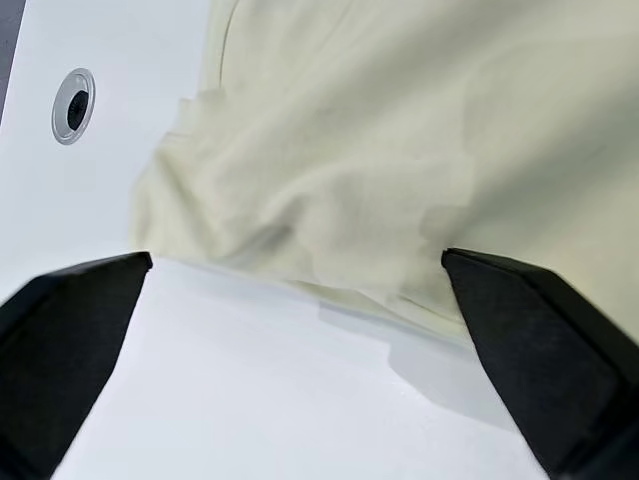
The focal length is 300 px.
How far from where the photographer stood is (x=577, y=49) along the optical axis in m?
0.111

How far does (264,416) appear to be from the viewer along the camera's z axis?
17.6 cm

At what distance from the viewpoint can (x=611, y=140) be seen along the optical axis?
0.107 m

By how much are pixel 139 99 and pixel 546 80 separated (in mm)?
261

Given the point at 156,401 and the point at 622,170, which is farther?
the point at 156,401

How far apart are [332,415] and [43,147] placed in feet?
1.200

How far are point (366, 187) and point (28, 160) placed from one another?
0.379 m

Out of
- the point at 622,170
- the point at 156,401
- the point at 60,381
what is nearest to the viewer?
the point at 60,381

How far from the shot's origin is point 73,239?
26.2cm

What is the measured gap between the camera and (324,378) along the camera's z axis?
0.162 m

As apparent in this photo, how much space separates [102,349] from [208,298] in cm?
12.2

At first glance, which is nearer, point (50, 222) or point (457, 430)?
point (457, 430)

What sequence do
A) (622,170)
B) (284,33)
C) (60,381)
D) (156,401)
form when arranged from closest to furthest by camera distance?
(60,381), (622,170), (284,33), (156,401)

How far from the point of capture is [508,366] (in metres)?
0.070

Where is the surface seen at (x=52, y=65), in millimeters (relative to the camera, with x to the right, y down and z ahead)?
(-272, -193, 301)

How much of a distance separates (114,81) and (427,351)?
0.311 meters

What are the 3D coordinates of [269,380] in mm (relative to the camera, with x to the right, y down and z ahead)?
(-30, 73, 177)

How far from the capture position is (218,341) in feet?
0.639

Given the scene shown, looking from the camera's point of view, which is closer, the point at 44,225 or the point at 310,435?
the point at 310,435

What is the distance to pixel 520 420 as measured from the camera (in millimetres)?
67

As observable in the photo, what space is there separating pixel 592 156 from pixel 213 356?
0.214m

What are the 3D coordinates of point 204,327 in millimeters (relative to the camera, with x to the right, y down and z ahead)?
(-77, 47, 200)

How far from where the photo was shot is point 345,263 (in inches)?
4.21
